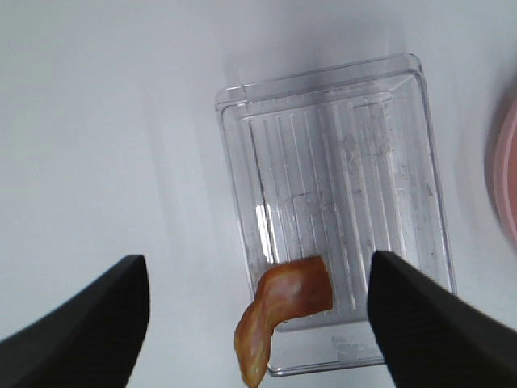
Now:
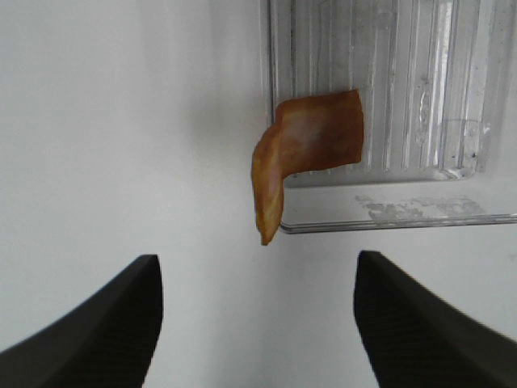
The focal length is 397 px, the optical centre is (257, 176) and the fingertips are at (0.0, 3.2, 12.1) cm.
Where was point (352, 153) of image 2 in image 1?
[325, 302]
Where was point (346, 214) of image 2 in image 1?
[322, 355]
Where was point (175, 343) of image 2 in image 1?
out of view
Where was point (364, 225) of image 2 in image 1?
[332, 366]
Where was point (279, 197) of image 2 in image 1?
[263, 351]
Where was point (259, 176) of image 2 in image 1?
[240, 347]
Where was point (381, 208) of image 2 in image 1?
[348, 348]
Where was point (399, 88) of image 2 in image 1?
[351, 250]
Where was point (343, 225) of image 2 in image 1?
[317, 367]
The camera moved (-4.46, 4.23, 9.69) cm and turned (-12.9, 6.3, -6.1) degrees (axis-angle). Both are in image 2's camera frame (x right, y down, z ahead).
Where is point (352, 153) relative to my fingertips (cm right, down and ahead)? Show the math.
Same point in image 1: (325, 302)
Lens distortion: small
Corrected for the turn = (325, 302) rotated by (12.9, -6.3, 6.1) degrees = (270, 212)
Parallax in x = 270 − 352 = -82 px
Pixels from centre = 270 − 257 = 13 px
Depth = (focal length × move right − pixels from centre × move ahead) ÷ parallax = (397 × (-4.46) − 13 × 9.69) ÷ (-82) = (-1770.62 − 125.97) ÷ (-82) = -1896.59 ÷ (-82) = 23.1 cm
Right of the camera = (x − centre x) × depth ÷ focal length = (352 − 257) × 23.1 ÷ 397 = 5.5 cm
Down from the camera = (y − centre y) × depth ÷ focal length = (153 − 176) × 23.1 ÷ 397 = -1.3 cm
Offset = (right, down, depth) − fingertips = (5.5, -1.3, 23.1) − (0.0, 3.2, 12.1) = (5.5, -4.5, 11.0) cm
Is that point where the fingertips would close? no
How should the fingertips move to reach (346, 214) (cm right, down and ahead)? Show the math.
Same point in image 1: (322, 355)
Lens distortion: small
Corrected for the turn = (322, 355) rotated by (12.9, -6.3, 6.1) degrees = (261, 258)
Parallax in x = 261 − 346 = -85 px
Pixels from centre = 261 − 257 = 4 px
Depth = (focal length × move right − pixels from centre × move ahead) ÷ parallax = (397 × (-4.46) − 4 × 9.69) ÷ (-85) = (-1770.62 − 38.76) ÷ (-85) = -1809.38 ÷ (-85) = 21.3 cm
Right of the camera = (x − centre x) × depth ÷ focal length = (346 − 257) × 21.3 ÷ 397 = 4.8 cm
Down from the camera = (y − centre y) × depth ÷ focal length = (214 − 176) × 21.3 ÷ 397 = 2.0 cm
Offset = (right, down, depth) − fingertips = (4.8, 2.0, 21.3) − (0.0, 3.2, 12.1) = (4.8, -1.2, 9.2) cm
Is that point where the fingertips would close? no
